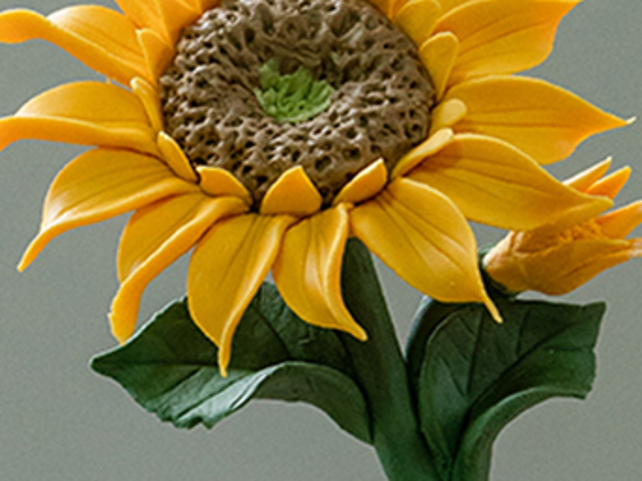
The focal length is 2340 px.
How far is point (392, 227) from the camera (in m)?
0.31
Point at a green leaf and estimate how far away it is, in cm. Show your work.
Location: (249, 373)
Endpoints: (92, 362), (350, 373)
Size in the image = √((350 − 92)² + (373 − 362)²) = 258 px
Real size ≈ 3.6 cm
Distance from the camera = focal length × real size ÷ size in the image = 2340 × 3.6 ÷ 258 = 32.7 cm
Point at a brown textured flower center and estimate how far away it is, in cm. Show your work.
Location: (291, 47)
Endpoints: (160, 85), (435, 88)
Size in the image = √((435 − 160)² + (88 − 85)²) = 275 px
Real size ≈ 3.7 cm
Distance from the camera = focal length × real size ÷ size in the image = 2340 × 3.7 ÷ 275 = 31.5 cm
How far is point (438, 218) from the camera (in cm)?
30.9
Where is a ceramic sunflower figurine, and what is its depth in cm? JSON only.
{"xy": [343, 176], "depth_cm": 31.2}
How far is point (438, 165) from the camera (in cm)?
31.7
